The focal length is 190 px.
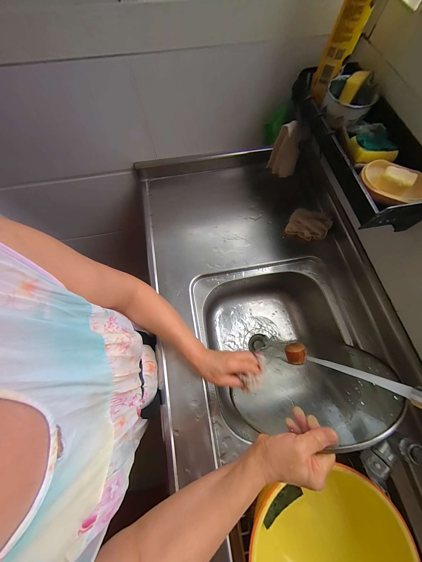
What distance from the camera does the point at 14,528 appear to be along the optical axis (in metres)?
0.128

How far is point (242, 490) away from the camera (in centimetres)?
25.2

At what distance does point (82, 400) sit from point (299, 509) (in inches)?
25.11

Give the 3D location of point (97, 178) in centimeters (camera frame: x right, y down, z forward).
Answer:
(-41.5, -37.7, 68.8)

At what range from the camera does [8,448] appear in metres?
0.131

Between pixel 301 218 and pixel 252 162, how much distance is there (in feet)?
0.961

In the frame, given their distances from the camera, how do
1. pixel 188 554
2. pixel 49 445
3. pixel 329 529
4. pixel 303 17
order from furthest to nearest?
pixel 303 17
pixel 329 529
pixel 188 554
pixel 49 445

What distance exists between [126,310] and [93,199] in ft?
2.117

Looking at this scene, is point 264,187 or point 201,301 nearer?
point 201,301

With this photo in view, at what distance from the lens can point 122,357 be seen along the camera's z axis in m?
0.273

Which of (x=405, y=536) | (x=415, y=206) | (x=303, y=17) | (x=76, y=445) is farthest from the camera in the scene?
(x=303, y=17)

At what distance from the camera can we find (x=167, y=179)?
2.265 feet

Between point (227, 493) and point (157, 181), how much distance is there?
0.816 meters

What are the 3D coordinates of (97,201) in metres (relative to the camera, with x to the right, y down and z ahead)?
(-0.474, -0.332, 0.787)

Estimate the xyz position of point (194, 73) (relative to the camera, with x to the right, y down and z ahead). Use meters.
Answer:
(-0.050, -0.644, 0.583)

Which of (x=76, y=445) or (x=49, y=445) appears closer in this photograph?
(x=49, y=445)

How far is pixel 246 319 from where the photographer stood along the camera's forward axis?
69.5cm

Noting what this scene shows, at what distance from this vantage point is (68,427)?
17.8cm

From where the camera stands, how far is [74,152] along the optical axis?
79.0cm

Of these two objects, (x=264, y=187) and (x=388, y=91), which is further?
(x=264, y=187)

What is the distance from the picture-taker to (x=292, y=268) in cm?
56.7

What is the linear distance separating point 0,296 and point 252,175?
750 mm

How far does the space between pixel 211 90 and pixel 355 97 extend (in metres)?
0.500
